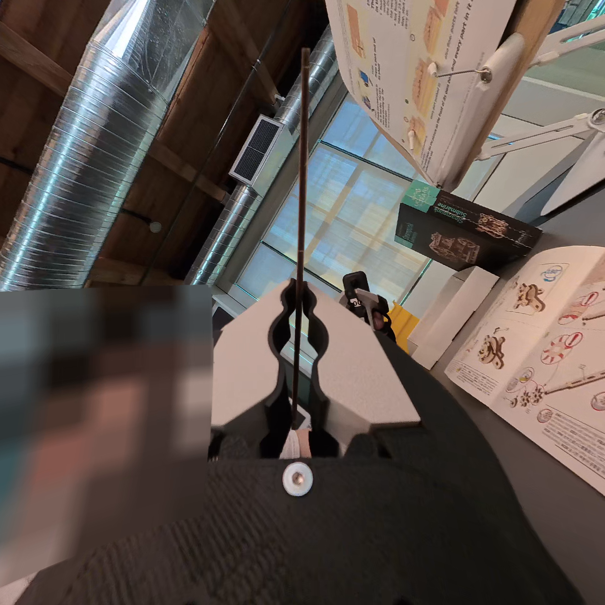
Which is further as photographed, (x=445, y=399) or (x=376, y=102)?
(x=376, y=102)

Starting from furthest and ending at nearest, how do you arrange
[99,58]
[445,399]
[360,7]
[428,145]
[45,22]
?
1. [45,22]
2. [99,58]
3. [428,145]
4. [360,7]
5. [445,399]

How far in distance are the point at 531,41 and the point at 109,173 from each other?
2145 millimetres

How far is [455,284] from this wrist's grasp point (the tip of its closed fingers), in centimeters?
50.0

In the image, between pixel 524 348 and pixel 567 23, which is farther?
pixel 567 23

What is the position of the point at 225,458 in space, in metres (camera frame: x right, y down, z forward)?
(-0.017, 0.035, 0.056)

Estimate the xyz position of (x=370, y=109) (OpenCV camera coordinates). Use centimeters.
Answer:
(12.0, -34.1, 44.7)

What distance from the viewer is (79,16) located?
1.675m

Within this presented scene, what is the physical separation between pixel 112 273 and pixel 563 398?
311.1 centimetres

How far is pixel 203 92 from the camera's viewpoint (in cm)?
255.8

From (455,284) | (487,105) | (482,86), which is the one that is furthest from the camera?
(455,284)

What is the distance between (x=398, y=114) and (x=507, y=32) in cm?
21.7

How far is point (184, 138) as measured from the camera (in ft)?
8.650

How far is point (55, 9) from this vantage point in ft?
5.213

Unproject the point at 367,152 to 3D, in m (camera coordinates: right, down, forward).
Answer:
(0.827, -1.913, 3.240)

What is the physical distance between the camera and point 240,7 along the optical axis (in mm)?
2346

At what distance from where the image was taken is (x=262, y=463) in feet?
0.177

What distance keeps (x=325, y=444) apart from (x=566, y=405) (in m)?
0.332

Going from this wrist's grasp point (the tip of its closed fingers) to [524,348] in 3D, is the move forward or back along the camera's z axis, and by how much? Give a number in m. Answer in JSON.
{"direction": "forward", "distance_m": 0.039}

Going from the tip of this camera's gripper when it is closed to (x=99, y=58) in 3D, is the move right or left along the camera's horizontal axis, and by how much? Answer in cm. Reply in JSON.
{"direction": "left", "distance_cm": 111.5}

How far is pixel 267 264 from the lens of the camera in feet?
11.723

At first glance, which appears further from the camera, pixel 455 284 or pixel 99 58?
pixel 99 58

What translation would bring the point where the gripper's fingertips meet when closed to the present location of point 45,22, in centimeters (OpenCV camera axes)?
(-160.0, -173.4, 143.1)

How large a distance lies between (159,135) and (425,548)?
3218 millimetres

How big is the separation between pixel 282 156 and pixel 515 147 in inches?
113.35

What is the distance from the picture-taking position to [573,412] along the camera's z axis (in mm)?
125

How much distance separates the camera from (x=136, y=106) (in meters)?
1.567
